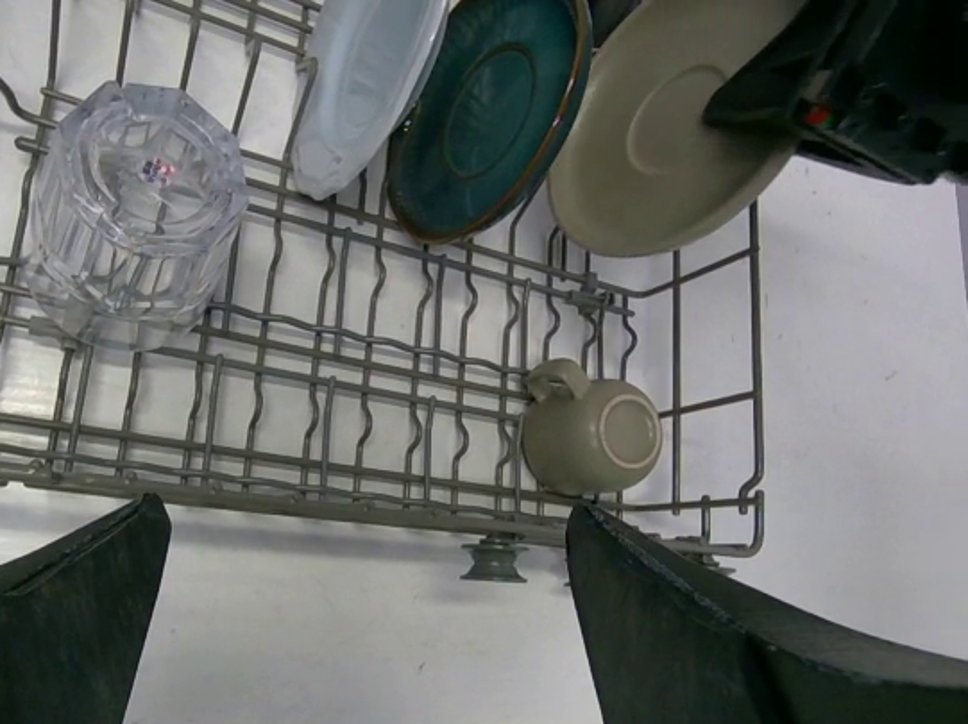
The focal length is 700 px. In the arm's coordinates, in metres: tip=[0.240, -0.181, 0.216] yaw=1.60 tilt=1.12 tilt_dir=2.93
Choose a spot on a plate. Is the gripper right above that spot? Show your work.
Plate: pixel (648, 179)
Going straight down, the gripper lands at: (191, 539)
Gap right in the picture ≈ 0.183 m
Gap up in the picture ≈ 0.173 m
Picture right, in the arm's axes = (cos(yaw), sin(yaw)) = (cos(1.60), sin(1.60)) = (-0.029, 1.000)
Picture up, in the arm's axes = (-sin(yaw), cos(yaw)) = (-1.000, -0.029)
Move = gap right · picture right + gap up · picture up = 0.183 · (-0.029, 1.000) + 0.173 · (-1.000, -0.029) = (-0.178, 0.178) m
Target = tip + move = (0.240, -0.181) + (-0.178, 0.178) = (0.062, -0.003) m
Length of the move = √((-0.178)² + 0.178²) = 0.252 m
Lined up (within 0.02 m)? 0.252 ≥ 0.02, so no
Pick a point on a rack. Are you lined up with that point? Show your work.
Rack: pixel (346, 388)
Going straight down, the gripper lands at: (191, 539)
Gap right in the picture ≈ 0.073 m
Gap up in the picture ≈ 0.080 m
Picture right, in the arm's axes = (cos(yaw), sin(yaw)) = (cos(1.60), sin(1.60)) = (-0.029, 1.000)
Picture up, in the arm's axes = (-sin(yaw), cos(yaw)) = (-1.000, -0.029)
Move = gap right · picture right + gap up · picture up = 0.073 · (-0.029, 1.000) + 0.080 · (-1.000, -0.029) = (-0.082, 0.071) m
Target = tip + move = (0.240, -0.181) + (-0.082, 0.071) = (0.158, -0.110) m
Length of the move = √((-0.082)² + 0.071²) = 0.108 m
Lined up (within 0.02 m)? 0.108 ≥ 0.02, so no
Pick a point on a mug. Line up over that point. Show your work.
Mug: pixel (593, 433)
Going straight down, the gripper lands at: (191, 539)
Gap right in the picture ≈ 0.188 m
Gap up in the picture ≈ 0.058 m
Picture right, in the arm's axes = (cos(yaw), sin(yaw)) = (cos(1.60), sin(1.60)) = (-0.029, 1.000)
Picture up, in the arm's axes = (-sin(yaw), cos(yaw)) = (-1.000, -0.029)
Move = gap right · picture right + gap up · picture up = 0.188 · (-0.029, 1.000) + 0.058 · (-1.000, -0.029) = (-0.063, 0.186) m
Target = tip + move = (0.240, -0.181) + (-0.063, 0.186) = (0.177, 0.005) m
Length of the move = √((-0.063)² + 0.186²) = 0.196 m
Lined up already (within 0.02 m)? 0.196 ≥ 0.02, so no
